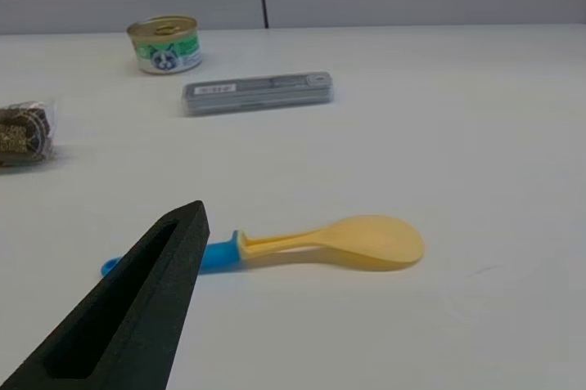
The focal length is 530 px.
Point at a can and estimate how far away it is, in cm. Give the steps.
Location: (164, 36)
Endpoints: (134, 48), (197, 40)
Span in pixels = √((197 − 134)² + (48 − 40)²) = 64 px
True span ≈ 6.7 cm
Depth = focal length × true span ÷ span in pixels = 530 × 6.7 ÷ 64 = 55.5 cm
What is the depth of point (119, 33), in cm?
70.6
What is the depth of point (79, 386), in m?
0.076
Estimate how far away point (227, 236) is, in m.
0.369
